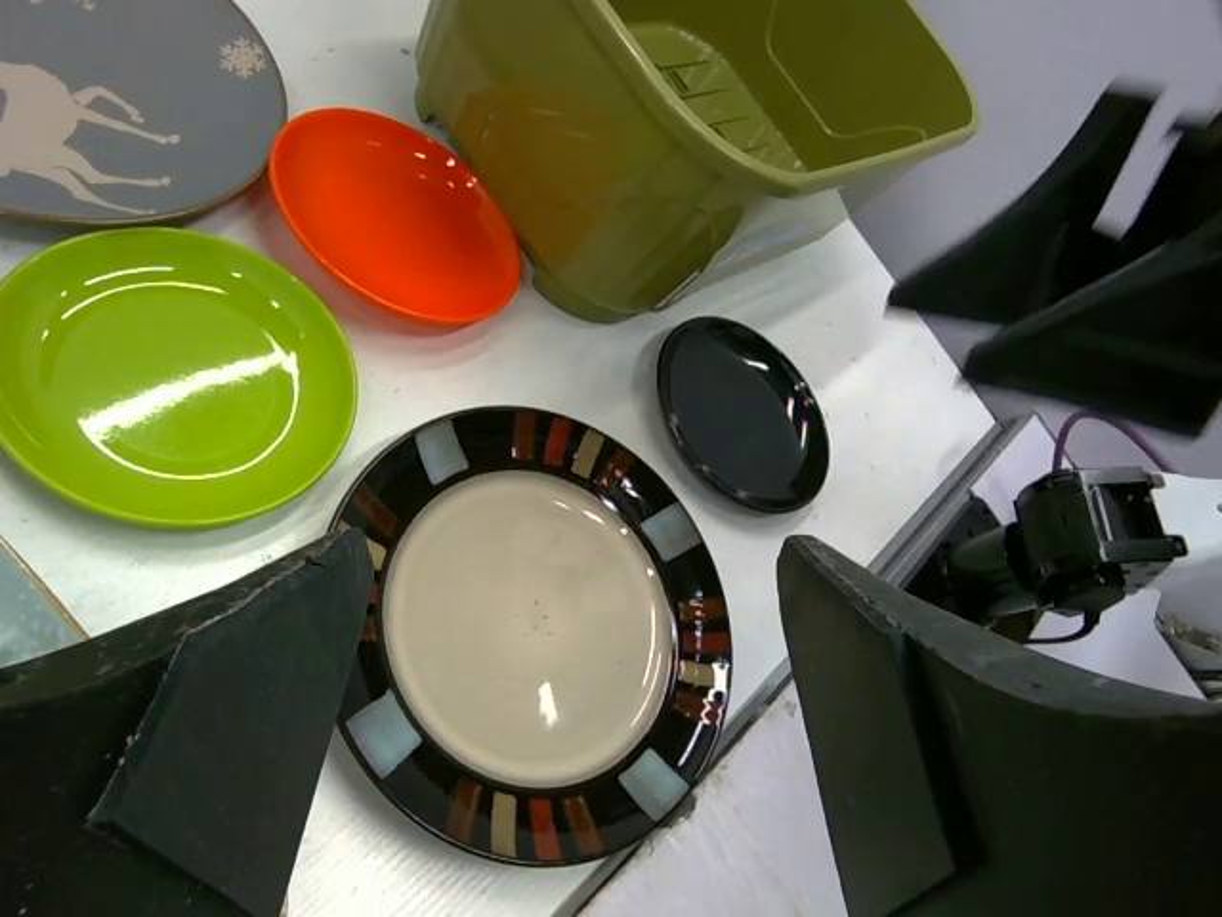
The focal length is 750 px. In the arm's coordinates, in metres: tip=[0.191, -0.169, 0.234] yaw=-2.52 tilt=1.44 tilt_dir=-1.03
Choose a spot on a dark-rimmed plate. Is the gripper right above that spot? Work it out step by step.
Dark-rimmed plate: at (527, 650)
Where the gripper would land: (315, 734)
Error right in the image ≈ 0.096 m
Error up in the image ≈ 0.051 m
Image right, in the arm's axes = (cos(yaw), sin(yaw)) = (cos(-2.52), sin(-2.52)) = (-0.813, -0.582)
Image up, in the arm's axes = (-sin(yaw), cos(yaw)) = (0.582, -0.813)
Move = error right × image right + error up × image up = 0.096 × (-0.813, -0.582) + 0.051 × (0.582, -0.813) = (-0.048, -0.097) m
New position = tip + move = (0.191, -0.169) + (-0.048, -0.097) = (0.143, -0.266) m
Length of the move = √((-0.048)² + (-0.097)²) = 0.108 m
Lined up (within 0.02 m)? 0.108 ≥ 0.02, so no
